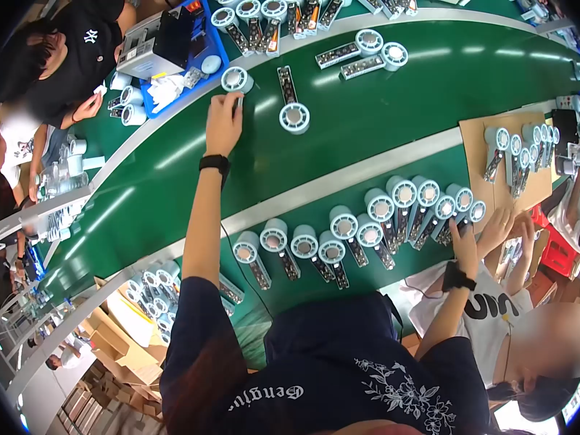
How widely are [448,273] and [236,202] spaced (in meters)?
0.549

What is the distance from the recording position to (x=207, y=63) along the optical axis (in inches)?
15.49

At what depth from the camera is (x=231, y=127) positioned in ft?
1.297

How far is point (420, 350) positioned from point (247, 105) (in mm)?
701

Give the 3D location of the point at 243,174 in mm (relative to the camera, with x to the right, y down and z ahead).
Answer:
(-119, -109, 548)

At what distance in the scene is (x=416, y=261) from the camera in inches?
19.51

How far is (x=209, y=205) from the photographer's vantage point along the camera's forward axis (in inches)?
14.76

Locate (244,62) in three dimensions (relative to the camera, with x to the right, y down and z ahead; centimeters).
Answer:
(-10.9, -36.4, 42.0)

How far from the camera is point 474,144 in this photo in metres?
0.394

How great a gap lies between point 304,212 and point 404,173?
0.816ft

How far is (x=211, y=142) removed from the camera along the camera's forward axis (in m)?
0.396

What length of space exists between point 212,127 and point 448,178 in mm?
545

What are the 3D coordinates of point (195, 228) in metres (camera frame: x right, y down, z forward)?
(-0.160, 0.018, 0.353)

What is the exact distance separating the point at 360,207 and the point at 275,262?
239 mm

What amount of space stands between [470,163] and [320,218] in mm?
422

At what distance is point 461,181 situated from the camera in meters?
0.427

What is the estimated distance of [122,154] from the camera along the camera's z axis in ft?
1.643

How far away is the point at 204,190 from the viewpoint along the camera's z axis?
375 millimetres
